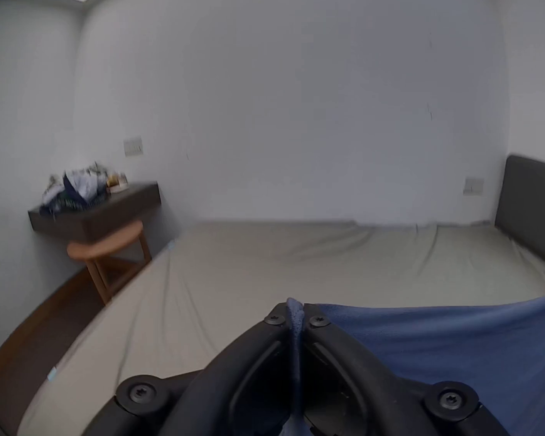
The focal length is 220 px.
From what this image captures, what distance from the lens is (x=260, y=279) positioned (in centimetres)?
80.8

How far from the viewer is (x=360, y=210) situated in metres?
1.160

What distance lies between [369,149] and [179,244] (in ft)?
3.625

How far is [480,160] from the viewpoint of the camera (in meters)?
0.897

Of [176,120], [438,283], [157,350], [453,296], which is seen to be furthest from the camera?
[176,120]

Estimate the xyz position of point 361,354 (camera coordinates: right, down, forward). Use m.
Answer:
(0.029, 0.048, 0.063)

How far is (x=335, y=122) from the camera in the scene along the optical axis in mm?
1011

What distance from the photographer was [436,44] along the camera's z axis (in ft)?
2.335

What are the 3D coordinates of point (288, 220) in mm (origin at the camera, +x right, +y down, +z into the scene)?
(92, 17, 1258)

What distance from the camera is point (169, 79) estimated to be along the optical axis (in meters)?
1.053

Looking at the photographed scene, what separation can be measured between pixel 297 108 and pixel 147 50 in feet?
3.497

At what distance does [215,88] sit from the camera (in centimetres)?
104.2

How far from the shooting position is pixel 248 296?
722 millimetres

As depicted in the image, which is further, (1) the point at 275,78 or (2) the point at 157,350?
(1) the point at 275,78

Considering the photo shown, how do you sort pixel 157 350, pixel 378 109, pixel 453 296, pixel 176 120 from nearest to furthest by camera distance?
pixel 157 350
pixel 453 296
pixel 378 109
pixel 176 120

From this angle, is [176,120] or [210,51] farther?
[176,120]

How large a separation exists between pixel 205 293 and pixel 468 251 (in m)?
1.233

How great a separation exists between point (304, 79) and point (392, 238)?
938mm

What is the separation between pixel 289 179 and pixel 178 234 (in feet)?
2.770

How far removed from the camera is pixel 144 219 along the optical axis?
4.764ft

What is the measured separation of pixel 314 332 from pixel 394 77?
124.9 centimetres

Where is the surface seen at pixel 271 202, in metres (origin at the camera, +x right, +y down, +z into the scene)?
(-0.007, -0.085, 1.233)

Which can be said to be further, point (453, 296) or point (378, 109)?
point (378, 109)
